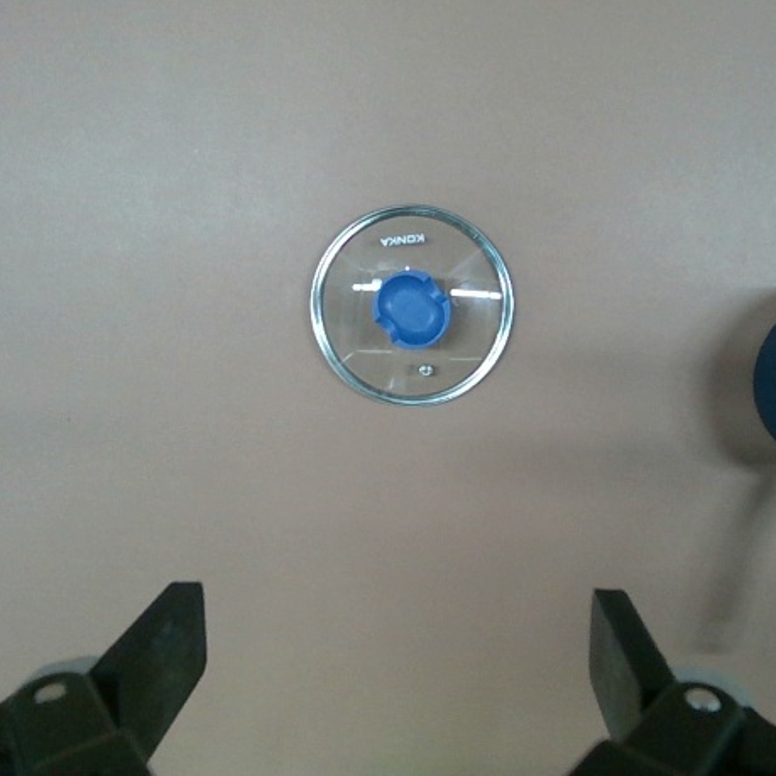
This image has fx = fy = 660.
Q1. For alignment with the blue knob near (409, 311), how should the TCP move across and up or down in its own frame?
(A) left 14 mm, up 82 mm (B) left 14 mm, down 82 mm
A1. (A)

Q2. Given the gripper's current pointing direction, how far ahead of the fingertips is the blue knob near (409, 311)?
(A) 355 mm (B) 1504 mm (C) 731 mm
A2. (A)

